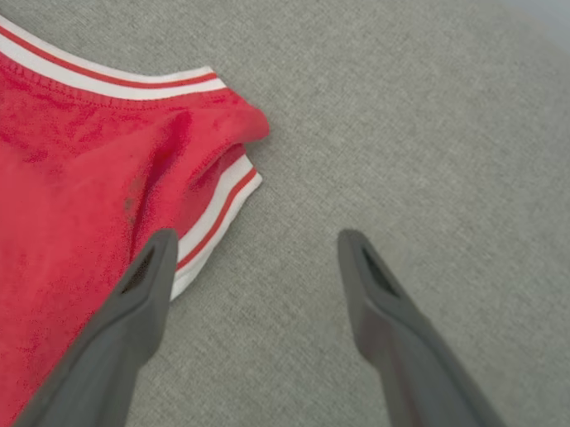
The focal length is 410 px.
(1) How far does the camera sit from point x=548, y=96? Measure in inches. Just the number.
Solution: 9.7
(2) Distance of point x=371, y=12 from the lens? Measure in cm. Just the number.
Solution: 23.8
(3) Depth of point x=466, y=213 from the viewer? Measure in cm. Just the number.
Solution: 21.5
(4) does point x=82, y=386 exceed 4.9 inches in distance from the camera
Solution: no
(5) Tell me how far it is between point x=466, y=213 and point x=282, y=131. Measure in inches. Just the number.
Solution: 4.1
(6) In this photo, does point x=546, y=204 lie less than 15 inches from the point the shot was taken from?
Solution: yes
